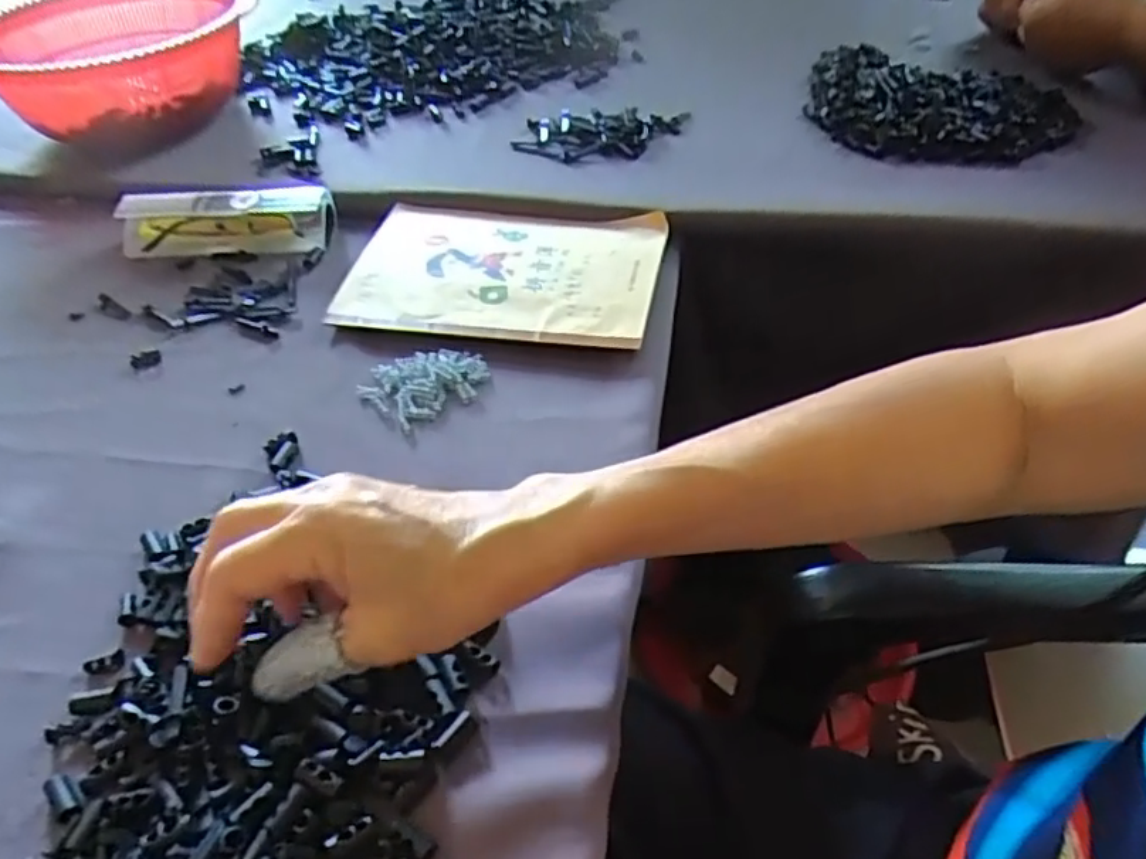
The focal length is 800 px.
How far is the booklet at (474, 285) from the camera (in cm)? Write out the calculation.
Endpoints: (353, 264), (656, 281)
Real span ≈ 20.7 cm
Apparent span = √((656 - 353)² + (281 - 264)²) = 303 px
Depth = focal length · real span / apparent span = 800 · 20.7 / 303 = 54.7 cm
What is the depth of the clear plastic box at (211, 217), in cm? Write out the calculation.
Endpoints: (113, 217), (336, 213)
Real span ≈ 16.7 cm
Apparent span = √((336 - 113)² + (217 - 213)²) = 223 px
Depth = focal length · real span / apparent span = 800 · 16.7 / 223 = 59.9 cm
